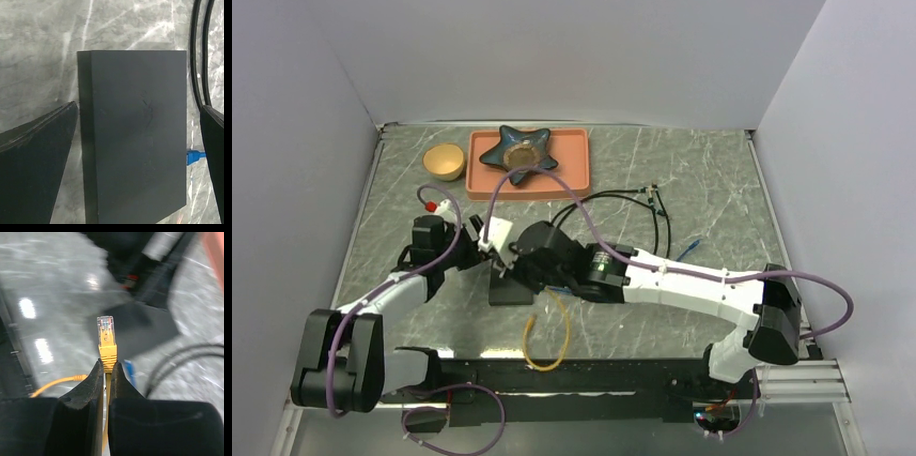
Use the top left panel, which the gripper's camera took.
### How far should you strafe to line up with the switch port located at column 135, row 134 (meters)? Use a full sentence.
In the left-right direction, the switch port located at column 135, row 134 is displaced from the claw by 0.003 m to the left.

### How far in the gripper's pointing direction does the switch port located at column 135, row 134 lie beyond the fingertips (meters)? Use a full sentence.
For the fingertips to be even with the switch port located at column 135, row 134, the arm must advance 0.007 m.

